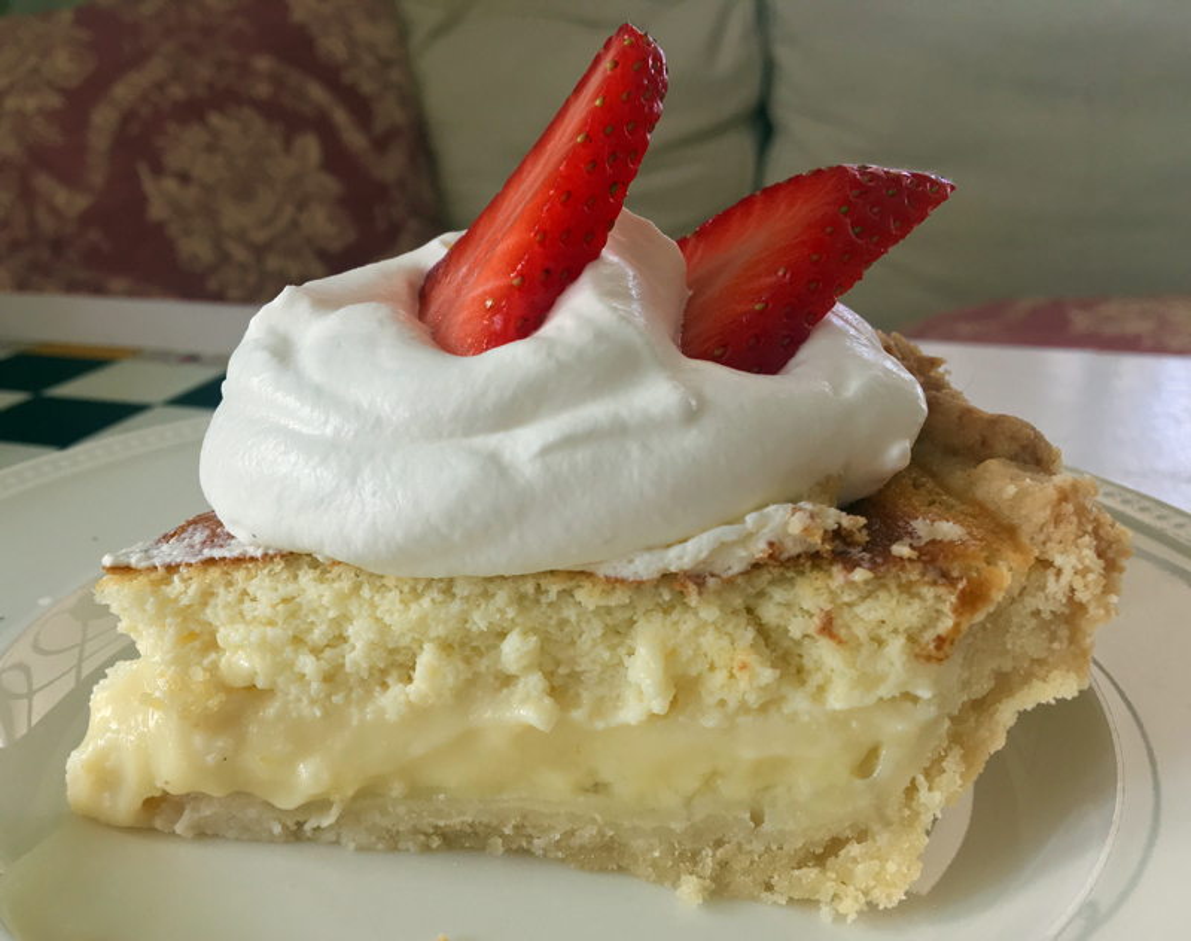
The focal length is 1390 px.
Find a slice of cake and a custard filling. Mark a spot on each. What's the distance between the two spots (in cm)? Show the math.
Slice of cake: pixel (603, 548), depth ~ 14.6 cm
Custard filling: pixel (496, 755), depth ~ 16.1 cm
Gap across the image ~ 2.8 cm
Depth gap = 16.1 - 14.6 = 1.5 cm
Total distance = sqrt(gap across the image**2 + depth gap**2) = sqrt(2.8**2 + 1.5**2) = 3.2 cm
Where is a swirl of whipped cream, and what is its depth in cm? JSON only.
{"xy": [533, 422], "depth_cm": 14.7}
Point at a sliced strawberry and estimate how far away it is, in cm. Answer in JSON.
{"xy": [551, 206], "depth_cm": 15.6}
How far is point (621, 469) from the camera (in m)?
0.14
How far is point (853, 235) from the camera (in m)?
0.17
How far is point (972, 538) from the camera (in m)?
0.15
